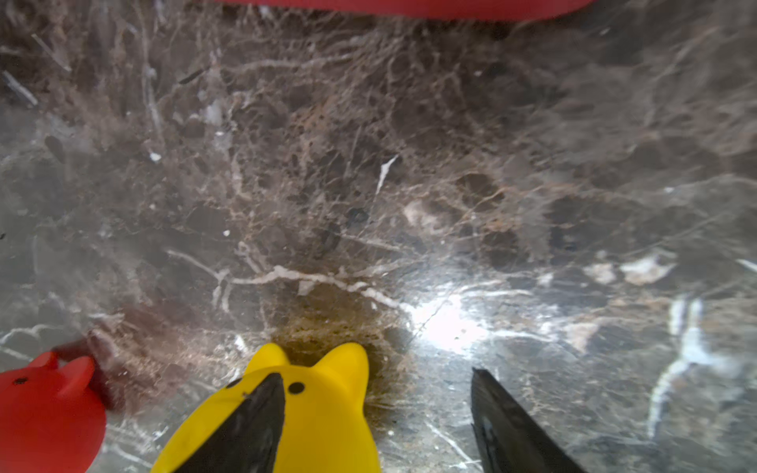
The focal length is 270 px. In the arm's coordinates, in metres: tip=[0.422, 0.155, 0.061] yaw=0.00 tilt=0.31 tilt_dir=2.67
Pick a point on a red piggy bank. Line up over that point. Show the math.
Red piggy bank: at (64, 429)
Where the gripper would land: (404, 308)
Gap right in the image: about -0.279 m
Gap up in the image: about -0.139 m
Image right, in the arm's axes = (cos(yaw), sin(yaw)) = (cos(0.00), sin(0.00)) = (1.000, 0.000)
Image up, in the arm's axes = (-sin(yaw), cos(yaw)) = (0.000, 1.000)
Move = gap right * image right + gap up * image up = -0.279 * (1.000, 0.000) + (-0.139) * (0.000, 1.000) = (-0.279, -0.139) m
Target = tip + move = (0.422, 0.155) + (-0.279, -0.139) = (0.143, 0.016) m
Distance to move = sqrt((-0.279)^2 + (-0.139)^2) = 0.312 m
Already lined up (within 0.02 m)? 0.312 >= 0.02, so no
